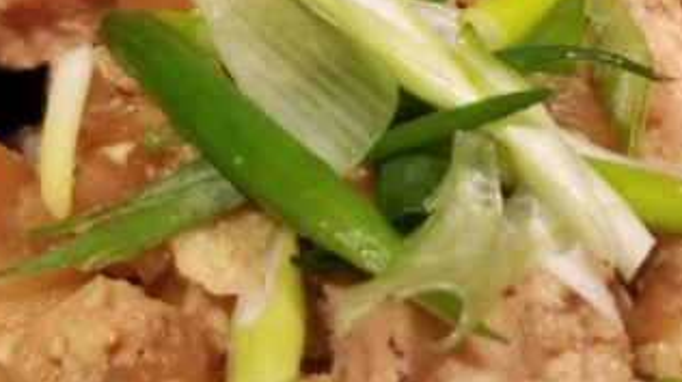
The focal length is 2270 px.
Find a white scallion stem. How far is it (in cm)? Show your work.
Location: (63, 128)
Endpoints: (52, 212), (78, 46)
Size in pixels = √((78 - 52)² + (212 - 46)²) = 168 px
Real size ≈ 1.8 cm
Depth = focal length · real size / size in pixels = 2270 · 1.8 / 168 = 24.3 cm
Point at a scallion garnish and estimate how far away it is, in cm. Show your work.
Location: (249, 141)
Endpoints: (104, 16), (387, 262)
Size in pixels = √((387 - 104)² + (262 - 16)²) = 375 px
Real size ≈ 3.7 cm
Depth = focal length · real size / size in pixels = 2270 · 3.7 / 375 = 22.4 cm
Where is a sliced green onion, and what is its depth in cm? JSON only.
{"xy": [458, 89], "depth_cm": 22.6}
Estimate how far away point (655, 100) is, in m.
0.242
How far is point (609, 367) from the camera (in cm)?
21.8
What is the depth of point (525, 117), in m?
0.223
